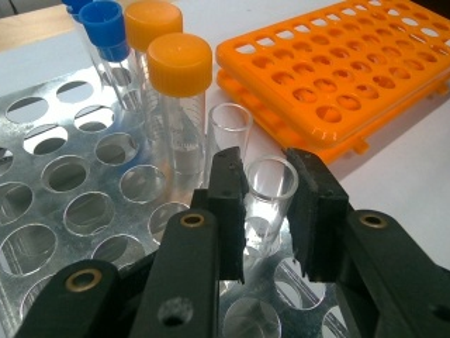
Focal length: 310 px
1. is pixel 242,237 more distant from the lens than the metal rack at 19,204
No
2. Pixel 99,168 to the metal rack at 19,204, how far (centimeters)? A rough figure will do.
3
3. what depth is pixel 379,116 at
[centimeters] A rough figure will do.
22
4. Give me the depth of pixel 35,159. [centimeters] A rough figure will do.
13
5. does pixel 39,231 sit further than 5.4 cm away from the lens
Yes
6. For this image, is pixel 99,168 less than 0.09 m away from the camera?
No
